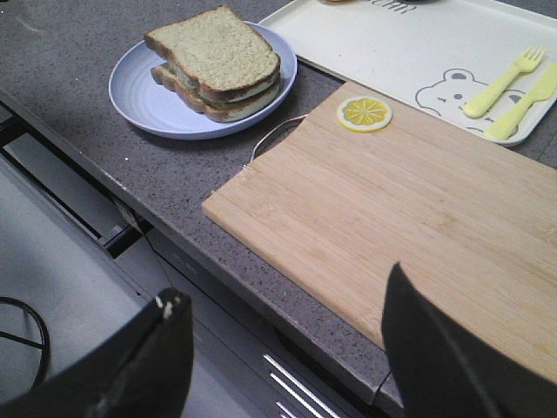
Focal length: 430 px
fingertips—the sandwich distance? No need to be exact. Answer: 40cm.
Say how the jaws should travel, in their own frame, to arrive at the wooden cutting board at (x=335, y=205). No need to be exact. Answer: Right: 5cm / down: 7cm / forward: 27cm.
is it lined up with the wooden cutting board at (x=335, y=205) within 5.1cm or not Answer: No.
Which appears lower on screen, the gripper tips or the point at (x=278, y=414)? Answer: The point at (x=278, y=414).
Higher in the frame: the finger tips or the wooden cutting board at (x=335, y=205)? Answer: The wooden cutting board at (x=335, y=205).
